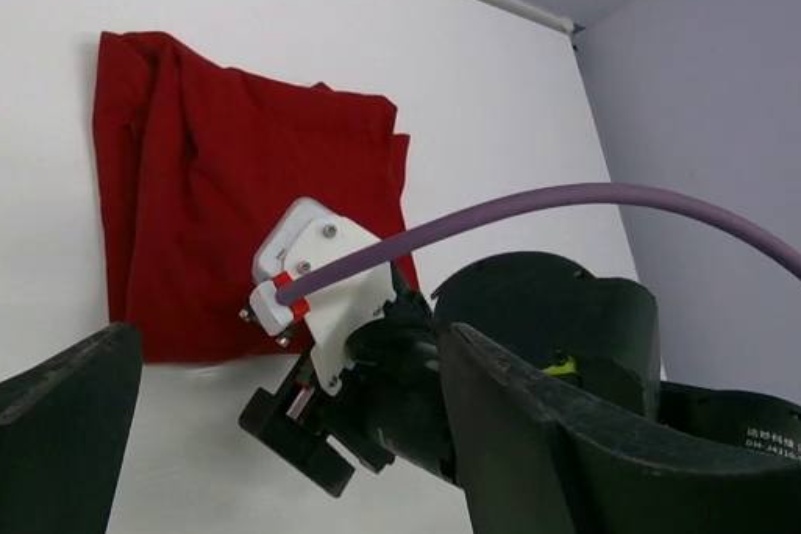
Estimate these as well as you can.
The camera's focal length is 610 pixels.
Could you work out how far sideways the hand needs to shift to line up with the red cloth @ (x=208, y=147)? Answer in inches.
2.4 inches left

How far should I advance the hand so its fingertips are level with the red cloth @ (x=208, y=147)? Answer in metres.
0.220 metres

